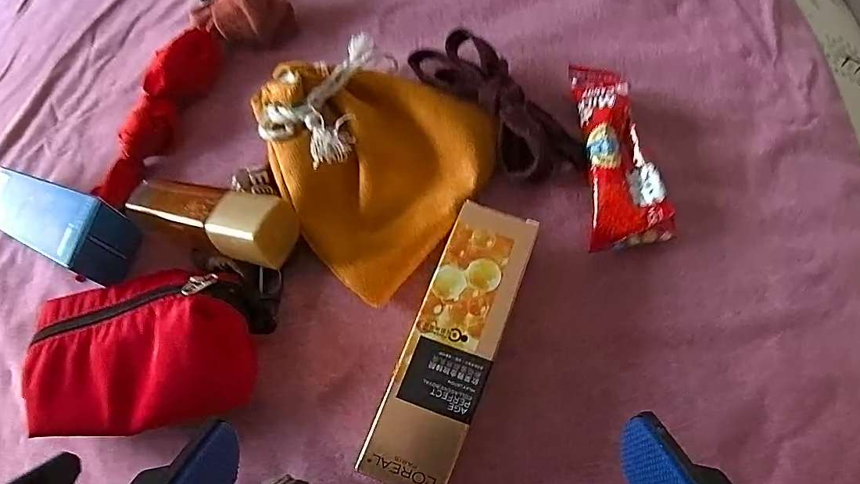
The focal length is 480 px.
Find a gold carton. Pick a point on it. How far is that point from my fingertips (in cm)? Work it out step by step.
Where the fingertips would meet: pixel (433, 416), depth: about 12.9 cm
Gold carton: pixel (452, 345), depth: about 18.8 cm
Ahead = object depth - fingertip depth = 18.8 - 12.9 = 5.9 cm
Right of the fingertips: about 0.8 cm
Down from the fingertips: about -1.3 cm
Total distance = sqrt(ahead^2 + right^2 + down^2) = sqrt(5.9^2 + 0.8^2 + (-1.3)^2) = 6.1 cm
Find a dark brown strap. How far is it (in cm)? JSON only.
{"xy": [495, 104], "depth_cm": 22.9}
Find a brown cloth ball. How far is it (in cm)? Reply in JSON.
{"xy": [249, 9], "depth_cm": 26.7}
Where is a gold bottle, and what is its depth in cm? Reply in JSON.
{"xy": [217, 221], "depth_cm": 21.3}
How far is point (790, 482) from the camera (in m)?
0.184
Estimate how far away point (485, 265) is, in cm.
19.7
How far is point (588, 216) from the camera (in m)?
0.235
